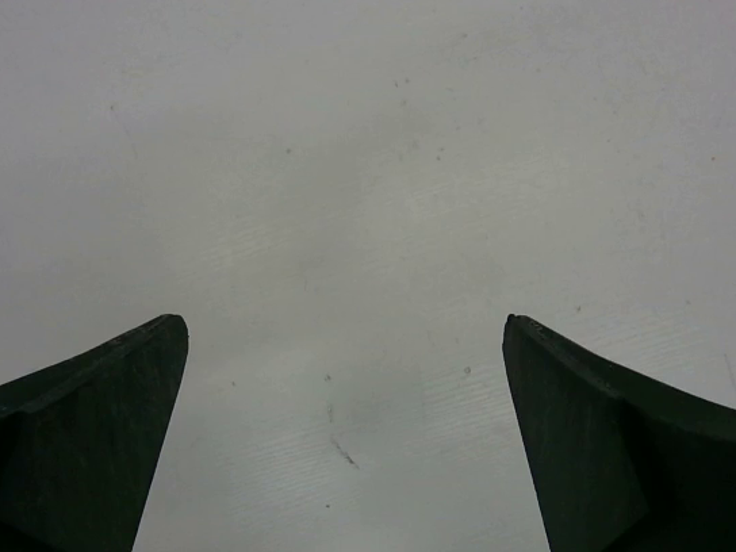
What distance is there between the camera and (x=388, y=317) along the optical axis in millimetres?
348

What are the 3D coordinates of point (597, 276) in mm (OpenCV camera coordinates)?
(153, 0, 354)

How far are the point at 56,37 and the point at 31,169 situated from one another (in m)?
0.092

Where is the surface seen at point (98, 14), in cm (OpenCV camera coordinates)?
(-18.4, -17.9, 35.3)

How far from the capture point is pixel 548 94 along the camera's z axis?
360mm

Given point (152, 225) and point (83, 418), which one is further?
point (152, 225)

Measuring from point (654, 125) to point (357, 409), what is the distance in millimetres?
279

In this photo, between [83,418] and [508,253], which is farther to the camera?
[508,253]

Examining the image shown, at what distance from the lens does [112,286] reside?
1.127 ft

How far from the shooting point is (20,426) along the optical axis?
78mm

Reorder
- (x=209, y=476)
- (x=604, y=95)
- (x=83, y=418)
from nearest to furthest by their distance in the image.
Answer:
1. (x=83, y=418)
2. (x=209, y=476)
3. (x=604, y=95)

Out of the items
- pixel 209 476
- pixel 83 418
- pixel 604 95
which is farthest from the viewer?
pixel 604 95

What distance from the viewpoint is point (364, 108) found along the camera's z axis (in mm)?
355

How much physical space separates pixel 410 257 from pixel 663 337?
0.583 feet

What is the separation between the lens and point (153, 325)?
0.133m

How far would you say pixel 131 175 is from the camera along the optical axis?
1.141ft

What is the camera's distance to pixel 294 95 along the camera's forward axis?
0.354 meters

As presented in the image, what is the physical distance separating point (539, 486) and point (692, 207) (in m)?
0.312

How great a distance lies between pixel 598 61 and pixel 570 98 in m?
0.034

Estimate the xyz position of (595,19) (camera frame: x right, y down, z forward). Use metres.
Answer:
(0.159, -0.179, 0.364)

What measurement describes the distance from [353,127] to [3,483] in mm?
311

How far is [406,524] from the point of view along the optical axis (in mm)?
341
